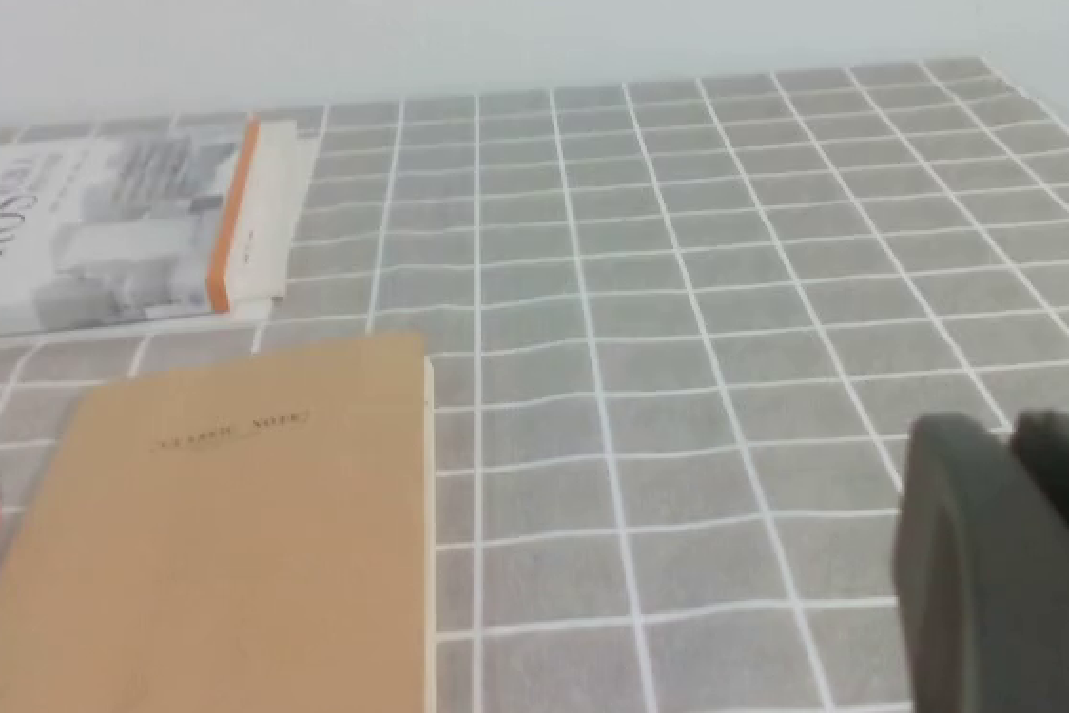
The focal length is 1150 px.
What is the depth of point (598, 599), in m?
0.35
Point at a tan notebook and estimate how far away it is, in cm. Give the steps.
Pixel: (219, 565)
Edges: (18, 535), (430, 535)
Size in the image = 430 − 18 = 412 px
Actual size ≈ 13.8 cm
Distance from the camera = focal length × actual size ÷ size in the image = 1150 × 13.8 ÷ 412 = 38.5 cm
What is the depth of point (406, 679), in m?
0.31
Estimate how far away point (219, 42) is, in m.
0.71
